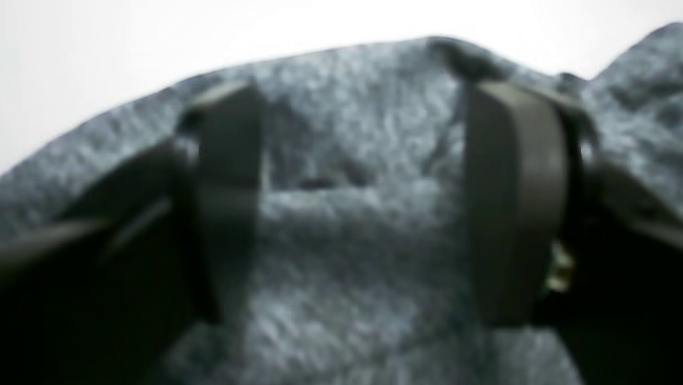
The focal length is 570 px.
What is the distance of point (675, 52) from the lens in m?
0.132

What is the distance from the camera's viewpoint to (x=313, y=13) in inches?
6.07

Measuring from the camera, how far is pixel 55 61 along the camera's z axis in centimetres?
15.5

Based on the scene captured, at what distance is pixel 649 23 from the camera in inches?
5.93

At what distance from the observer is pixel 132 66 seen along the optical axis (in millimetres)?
153

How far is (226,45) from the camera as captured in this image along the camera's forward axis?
0.500 feet

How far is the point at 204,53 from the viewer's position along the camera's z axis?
15.2 centimetres
